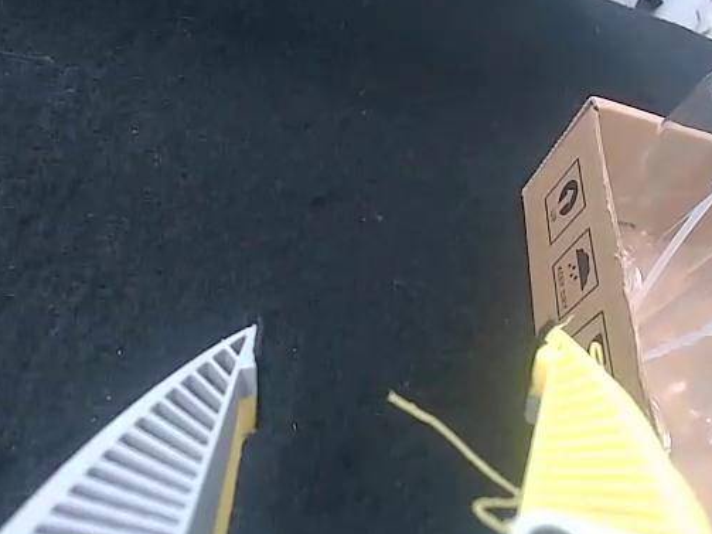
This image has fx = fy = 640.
Query: Tell me how far into the scene the point at [411, 451] sits, measured from the camera.
Result: 19 cm
Query: Give an estimate of the distance between the point at [685, 274] and the point at [289, 191].
Result: 17 cm
Query: What's the camera's distance to the point at [289, 191]?
Result: 24 cm
Query: Going by depth from the camera, is the point at [685, 274] the nearer one relative to the point at [571, 9]?
Result: yes
Query: Which is nearest the camera out of the point at [214, 310] and the point at [678, 334]?
Result: the point at [214, 310]
Query: What's the depth of the point at [300, 303] in this frame?
Result: 21 cm
Query: In three-dimensional space, how far apart are the point at [214, 310] and the point at [300, 303]?
Result: 3 cm
